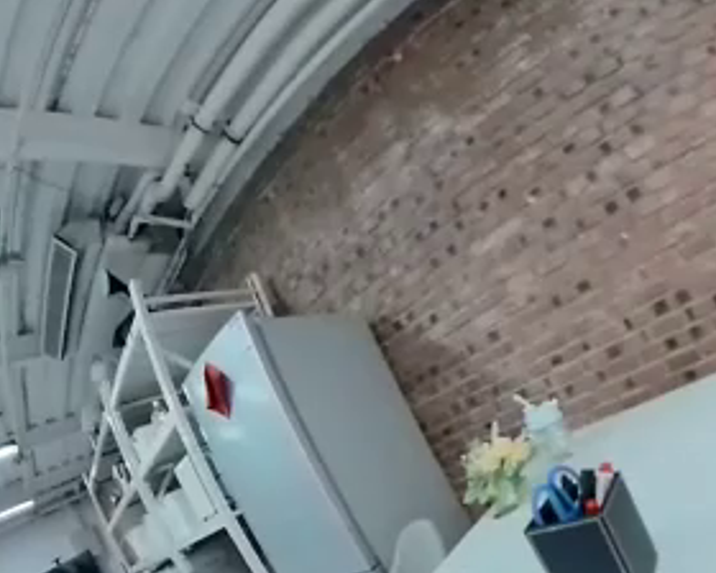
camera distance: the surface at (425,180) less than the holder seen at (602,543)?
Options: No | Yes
No
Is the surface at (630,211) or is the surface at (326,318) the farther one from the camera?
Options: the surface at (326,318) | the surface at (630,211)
the surface at (326,318)
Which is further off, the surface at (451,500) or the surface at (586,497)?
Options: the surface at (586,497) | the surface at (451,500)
the surface at (451,500)
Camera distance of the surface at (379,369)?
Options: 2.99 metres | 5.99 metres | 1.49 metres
1.49 metres
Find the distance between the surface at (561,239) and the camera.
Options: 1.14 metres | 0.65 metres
1.14 metres
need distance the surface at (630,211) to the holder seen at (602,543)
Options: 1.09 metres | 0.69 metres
1.09 metres
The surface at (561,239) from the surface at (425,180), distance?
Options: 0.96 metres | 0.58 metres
0.58 metres
